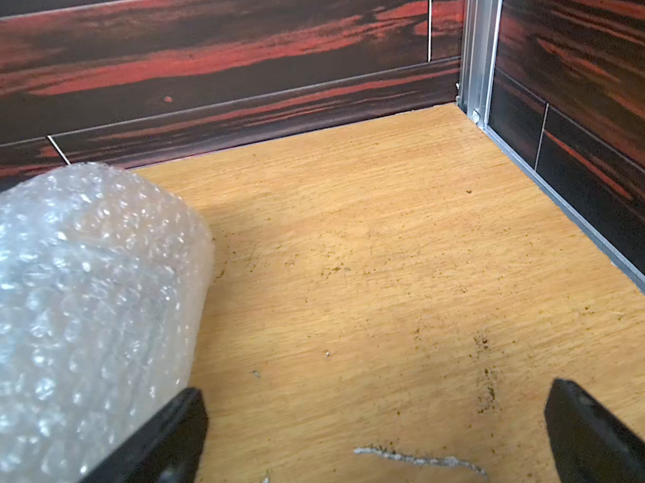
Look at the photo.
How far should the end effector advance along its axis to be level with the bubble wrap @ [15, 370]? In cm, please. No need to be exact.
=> 2 cm
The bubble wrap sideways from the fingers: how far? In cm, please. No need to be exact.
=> 12 cm left
